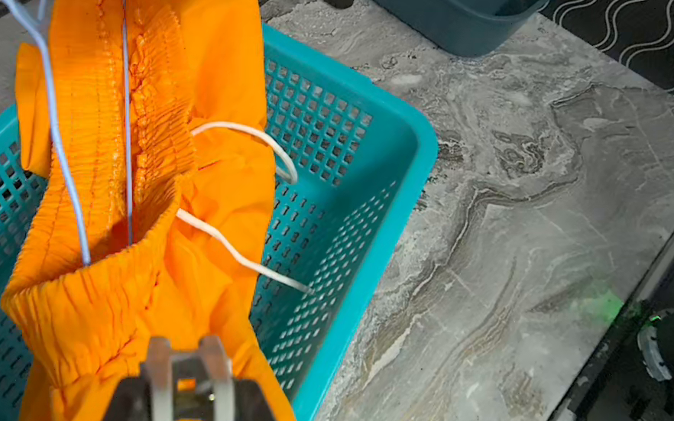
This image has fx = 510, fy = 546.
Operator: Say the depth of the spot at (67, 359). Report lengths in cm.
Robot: It's about 18.6 centimetres away.
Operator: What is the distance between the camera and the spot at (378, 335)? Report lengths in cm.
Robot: Somewhere near 42.7 centimetres.
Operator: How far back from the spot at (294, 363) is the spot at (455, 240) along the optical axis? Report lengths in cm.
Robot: It's 16.6 centimetres deeper.
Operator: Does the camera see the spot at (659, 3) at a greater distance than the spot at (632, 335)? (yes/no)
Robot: Yes.
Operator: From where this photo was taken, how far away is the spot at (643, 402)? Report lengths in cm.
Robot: The camera is 44.9 centimetres from the spot at (643, 402).
